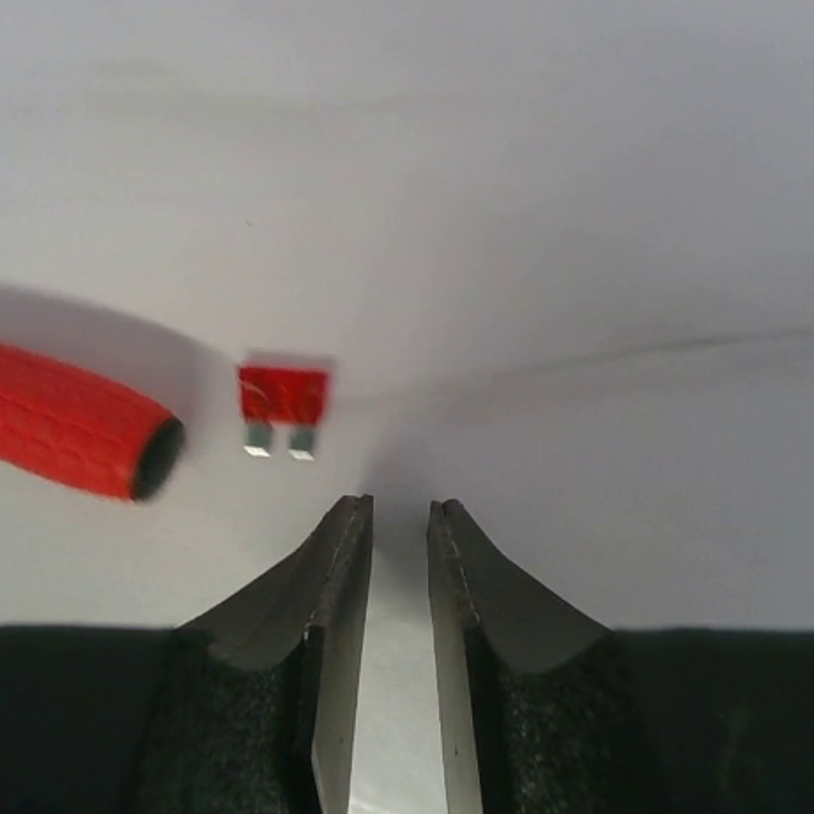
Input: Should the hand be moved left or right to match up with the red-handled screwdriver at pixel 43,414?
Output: left
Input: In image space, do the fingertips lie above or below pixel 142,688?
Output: Above.
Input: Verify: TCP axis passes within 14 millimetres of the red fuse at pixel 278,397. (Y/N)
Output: N.
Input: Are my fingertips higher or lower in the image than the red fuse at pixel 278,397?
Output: Lower.
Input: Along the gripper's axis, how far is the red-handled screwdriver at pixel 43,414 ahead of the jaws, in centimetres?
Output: 0.5
